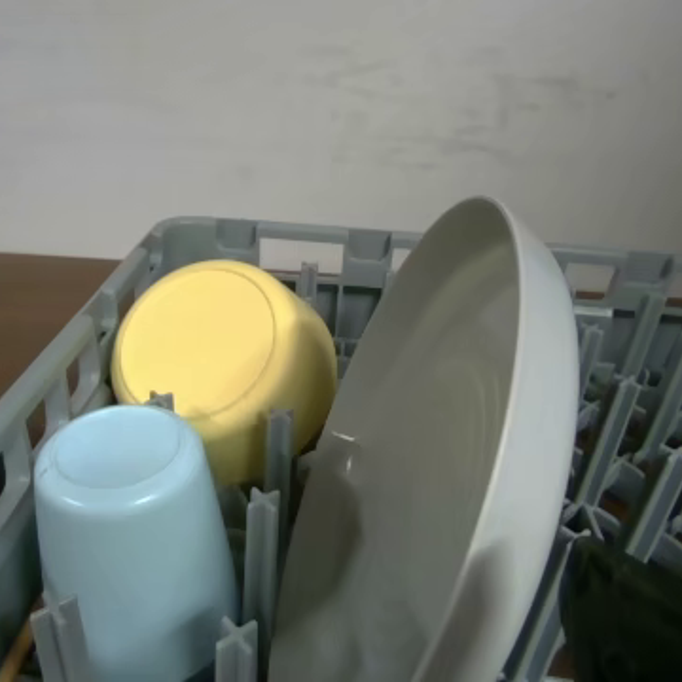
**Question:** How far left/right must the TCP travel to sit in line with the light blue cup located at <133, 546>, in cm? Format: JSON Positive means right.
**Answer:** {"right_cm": -4.1}

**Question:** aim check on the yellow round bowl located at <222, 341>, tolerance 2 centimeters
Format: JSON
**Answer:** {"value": false}

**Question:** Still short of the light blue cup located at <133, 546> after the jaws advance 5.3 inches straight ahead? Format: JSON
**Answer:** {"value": false}

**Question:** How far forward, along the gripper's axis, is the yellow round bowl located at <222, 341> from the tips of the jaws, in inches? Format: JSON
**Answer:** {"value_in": 7.7}

